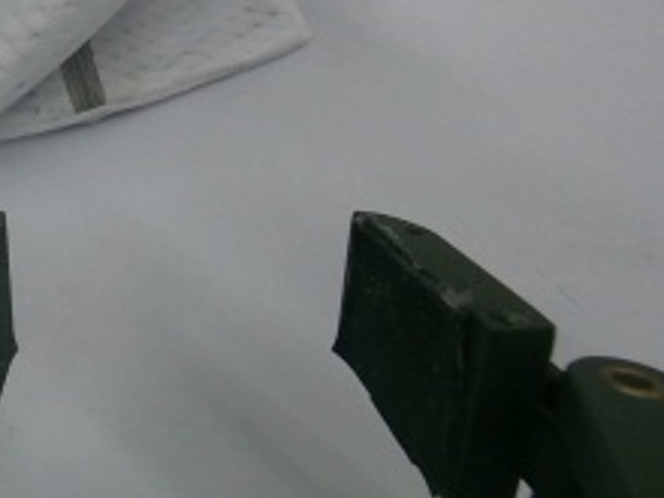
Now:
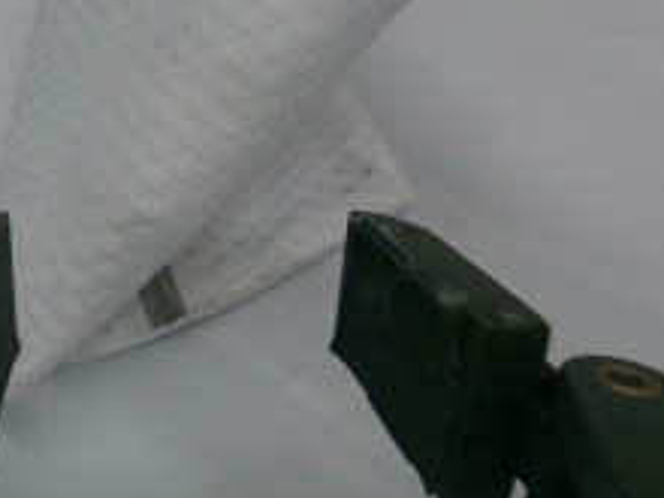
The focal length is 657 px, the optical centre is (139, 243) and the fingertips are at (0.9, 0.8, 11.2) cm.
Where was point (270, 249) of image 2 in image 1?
[185, 61]
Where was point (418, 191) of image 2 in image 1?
[314, 30]
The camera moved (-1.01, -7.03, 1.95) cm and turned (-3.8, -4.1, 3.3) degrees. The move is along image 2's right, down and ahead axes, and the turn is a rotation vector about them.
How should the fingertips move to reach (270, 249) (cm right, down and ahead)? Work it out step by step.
In image 1: (185, 61)
Lens distortion: small
Corrected for the turn = (185, 61) rotated by (3.8, 4.1, -3.3) degrees = (222, 8)
Shift in y = 8 - 249 = -241 px
Pixels from centre = 8 - 243 = -235 px
Depth = (focal length · move down - pixels from centre · move ahead) / shift = (657 · (-7.03) - (-235) · 1.95) / (-241) = (-4618.71 - (-458.25)) / (-241) = -4160.46 / (-241) = 17.3 cm
Right of the camera = (x - centre x) · depth / focal length = (270 - 139) · 17.3 / 657 = 3.4 cm
Down from the camera = (y - centre y) · depth / focal length = (249 - 243) · 17.3 / 657 = 0.2 cm
From the fingertips = (right, down, depth) - fingertips = (3.4, 0.2, 17.3) - (0.9, 0.8, 11.2) = (2.5, -0.6, 6.1) cm
Between the fingers? no
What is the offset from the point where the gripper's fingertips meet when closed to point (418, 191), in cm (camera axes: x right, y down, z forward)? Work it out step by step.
In image 1: (314, 30)
Lens distortion: small
Corrected for the turn = (314, 30) rotated by (3.8, 4.1, -3.3) degrees = (356, -36)
Shift in y = -36 - 191 = -227 px
Pixels from centre = -36 - 243 = -279 px
Depth = (focal length · move down - pixels from centre · move ahead) / shift = (657 · (-7.03) - (-279) · 1.95) / (-227) = (-4618.71 - (-544.05)) / (-227) = -4074.66 / (-227) = 18.0 cm
Right of the camera = (x - centre x) · depth / focal length = (418 - 139) · 18.0 / 657 = 7.6 cm
Down from the camera = (y - centre y) · depth / focal length = (191 - 243) · 18.0 / 657 = -1.4 cm
From the fingertips = (right, down, depth) - fingertips = (7.6, -1.4, 18.0) - (0.9, 0.8, 11.2) = (6.7, -2.2, 6.8) cm
Between the fingers? no
